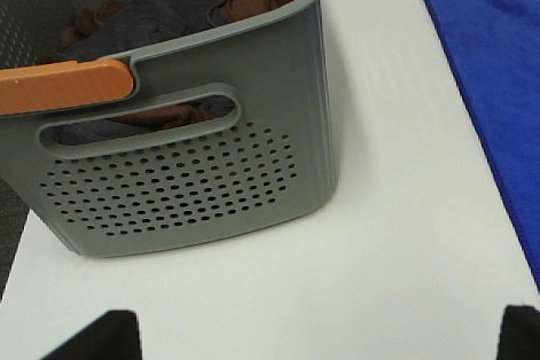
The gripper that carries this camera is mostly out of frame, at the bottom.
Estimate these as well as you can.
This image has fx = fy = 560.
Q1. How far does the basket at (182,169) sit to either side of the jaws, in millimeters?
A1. It's 86 mm left.

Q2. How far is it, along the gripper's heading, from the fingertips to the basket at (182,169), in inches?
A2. Around 10.3 in to go.

